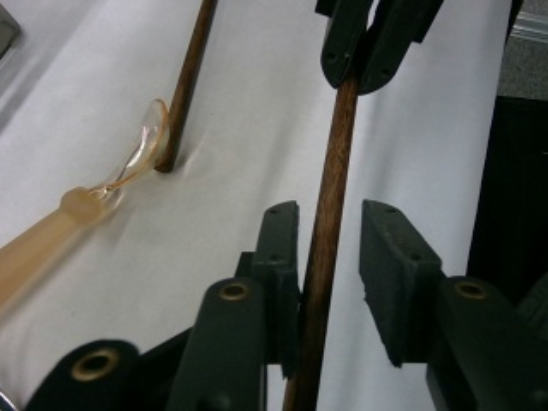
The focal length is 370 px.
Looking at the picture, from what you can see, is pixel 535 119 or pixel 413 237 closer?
pixel 413 237

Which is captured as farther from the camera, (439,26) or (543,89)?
(543,89)

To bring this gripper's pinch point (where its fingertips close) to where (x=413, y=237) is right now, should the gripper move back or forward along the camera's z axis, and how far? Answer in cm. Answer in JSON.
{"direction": "back", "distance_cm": 3.0}

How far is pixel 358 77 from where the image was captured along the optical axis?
0.115 meters

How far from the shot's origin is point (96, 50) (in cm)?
20.3

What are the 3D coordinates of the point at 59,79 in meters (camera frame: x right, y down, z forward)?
(-0.110, -0.065, 0.197)

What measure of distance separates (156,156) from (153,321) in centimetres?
7.2

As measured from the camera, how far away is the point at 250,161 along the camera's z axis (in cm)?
17.1

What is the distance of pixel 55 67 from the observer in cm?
20.1

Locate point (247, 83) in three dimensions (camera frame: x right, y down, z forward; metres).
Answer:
(-0.013, -0.062, 0.188)

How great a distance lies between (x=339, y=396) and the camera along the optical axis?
13.4 centimetres

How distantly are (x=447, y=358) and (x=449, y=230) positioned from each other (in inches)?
3.92

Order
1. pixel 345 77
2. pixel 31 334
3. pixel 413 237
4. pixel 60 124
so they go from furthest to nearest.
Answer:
pixel 60 124
pixel 31 334
pixel 345 77
pixel 413 237

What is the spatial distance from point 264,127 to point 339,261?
7.3cm

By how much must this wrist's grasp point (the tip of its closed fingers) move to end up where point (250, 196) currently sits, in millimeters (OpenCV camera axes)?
(-27, -12, 53)

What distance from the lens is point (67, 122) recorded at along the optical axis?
0.187m

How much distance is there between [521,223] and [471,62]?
0.320ft

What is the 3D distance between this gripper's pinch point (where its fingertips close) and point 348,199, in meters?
0.052

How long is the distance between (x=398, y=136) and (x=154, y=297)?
0.419 feet

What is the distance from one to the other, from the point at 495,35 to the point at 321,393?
0.196m

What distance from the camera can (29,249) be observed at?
15.4 cm

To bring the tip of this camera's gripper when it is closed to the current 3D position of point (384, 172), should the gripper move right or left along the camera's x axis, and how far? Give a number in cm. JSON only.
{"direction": "right", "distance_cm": 3.2}

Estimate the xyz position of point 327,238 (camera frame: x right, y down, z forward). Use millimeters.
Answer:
(14, 8, 93)

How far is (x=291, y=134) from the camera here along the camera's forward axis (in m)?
0.175

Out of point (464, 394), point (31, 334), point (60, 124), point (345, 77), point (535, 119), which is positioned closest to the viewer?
point (464, 394)

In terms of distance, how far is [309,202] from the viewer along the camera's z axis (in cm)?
16.2

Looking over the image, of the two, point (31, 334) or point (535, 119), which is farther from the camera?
point (535, 119)
